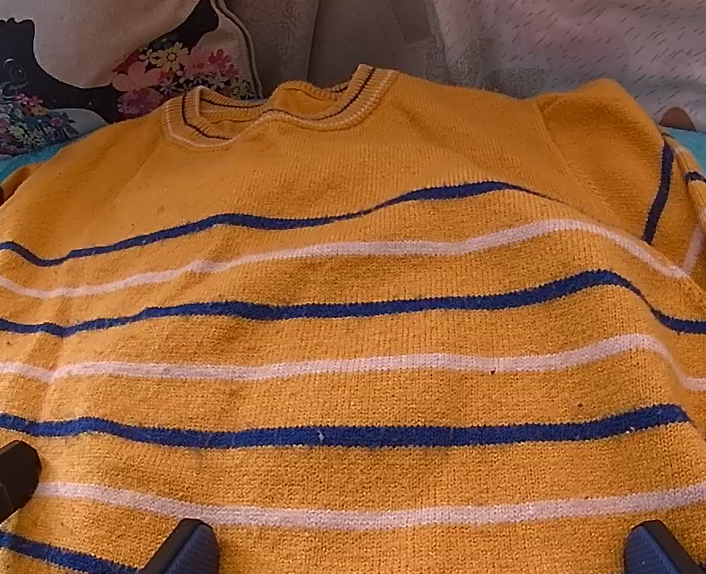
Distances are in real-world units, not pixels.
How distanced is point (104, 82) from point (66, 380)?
23.5cm

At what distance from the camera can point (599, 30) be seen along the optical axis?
0.22 meters

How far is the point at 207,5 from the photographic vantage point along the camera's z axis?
27.2 cm

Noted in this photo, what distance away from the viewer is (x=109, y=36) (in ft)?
0.83

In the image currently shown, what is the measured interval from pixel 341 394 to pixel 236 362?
0.03 metres

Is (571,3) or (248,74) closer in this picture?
(571,3)

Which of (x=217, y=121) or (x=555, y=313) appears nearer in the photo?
(x=555, y=313)

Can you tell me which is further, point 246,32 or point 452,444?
point 246,32

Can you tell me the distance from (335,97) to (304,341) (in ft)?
0.59

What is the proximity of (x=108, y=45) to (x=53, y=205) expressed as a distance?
11.7 centimetres

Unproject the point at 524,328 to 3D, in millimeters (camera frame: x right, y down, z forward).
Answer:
(47, 11, 128)

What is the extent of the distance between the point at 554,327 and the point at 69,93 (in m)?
0.34

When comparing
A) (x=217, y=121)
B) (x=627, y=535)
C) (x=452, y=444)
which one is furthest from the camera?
(x=217, y=121)

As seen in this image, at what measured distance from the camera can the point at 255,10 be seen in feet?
1.02

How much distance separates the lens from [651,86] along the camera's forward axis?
232 millimetres

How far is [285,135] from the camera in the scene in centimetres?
21.9

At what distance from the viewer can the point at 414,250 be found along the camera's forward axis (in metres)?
0.15

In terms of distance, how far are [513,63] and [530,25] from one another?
0.03 m

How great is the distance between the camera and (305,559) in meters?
0.09

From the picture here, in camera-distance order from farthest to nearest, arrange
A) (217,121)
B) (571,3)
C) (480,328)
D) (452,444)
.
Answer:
1. (217,121)
2. (571,3)
3. (480,328)
4. (452,444)

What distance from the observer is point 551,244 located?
0.440 ft

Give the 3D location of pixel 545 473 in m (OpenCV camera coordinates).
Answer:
(0.045, 0.043, 0.101)

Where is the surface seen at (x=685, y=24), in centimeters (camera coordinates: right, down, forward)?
(16.8, -15.7, 19.2)
